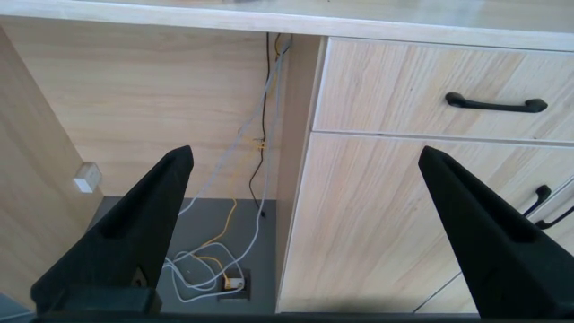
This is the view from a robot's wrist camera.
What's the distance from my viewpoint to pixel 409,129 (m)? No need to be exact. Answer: 0.41 meters
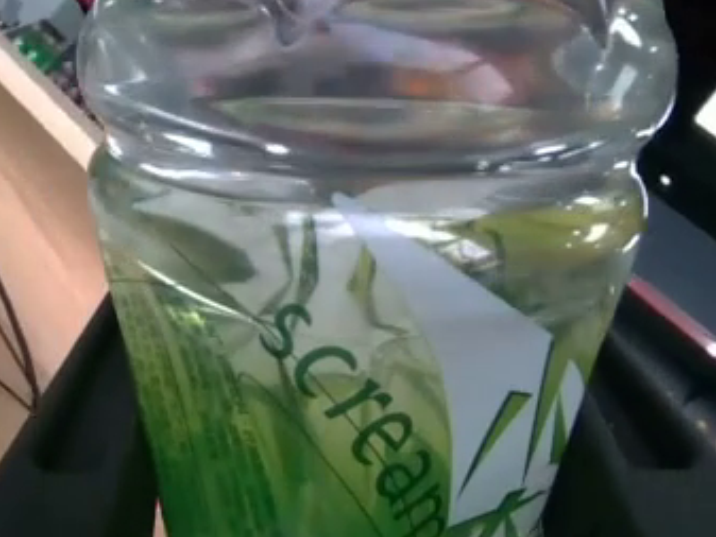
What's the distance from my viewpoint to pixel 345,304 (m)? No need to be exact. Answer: 0.07 meters
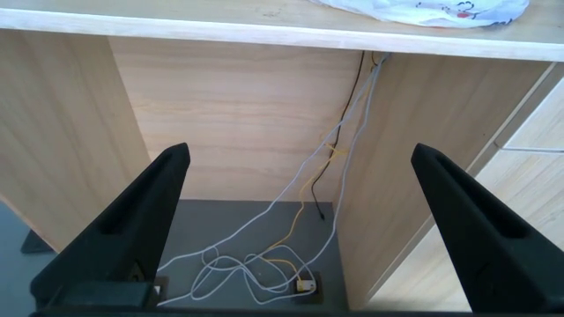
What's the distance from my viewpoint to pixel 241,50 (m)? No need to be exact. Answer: 0.82 meters
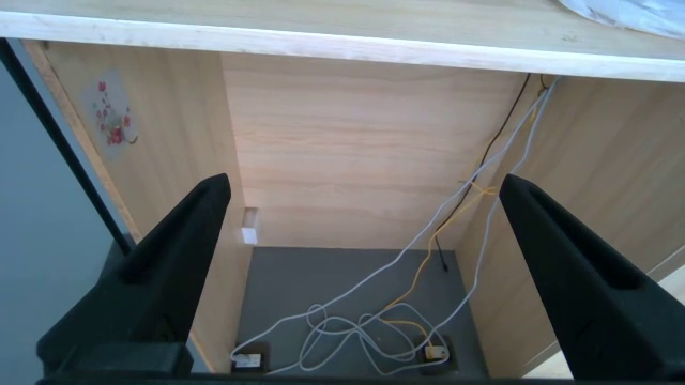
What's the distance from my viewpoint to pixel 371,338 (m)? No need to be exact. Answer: 1.12 meters
